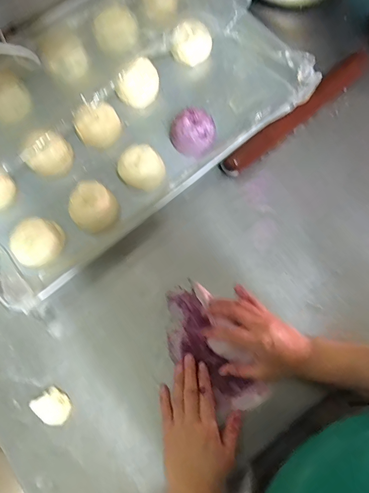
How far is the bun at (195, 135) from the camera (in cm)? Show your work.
Edges: (192, 107), (192, 157)
Real span ≈ 8.0 cm
Span in pixels = 157 - 107 = 50 px
Focal length ≈ 360 px
Distance = focal length · real span / span in pixels = 360 · 8.0 / 50 = 57.6 cm
